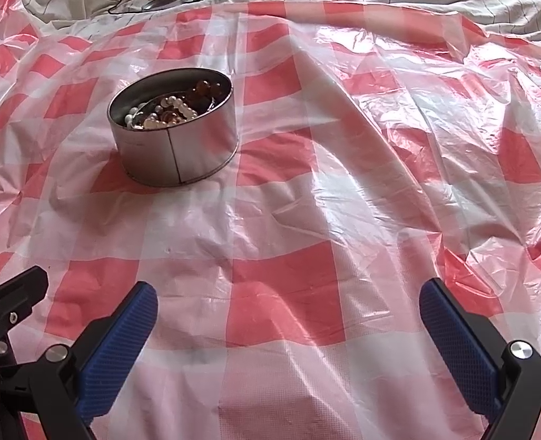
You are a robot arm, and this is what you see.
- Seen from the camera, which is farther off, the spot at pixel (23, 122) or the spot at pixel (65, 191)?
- the spot at pixel (23, 122)
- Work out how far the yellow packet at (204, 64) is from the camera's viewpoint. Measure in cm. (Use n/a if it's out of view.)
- n/a
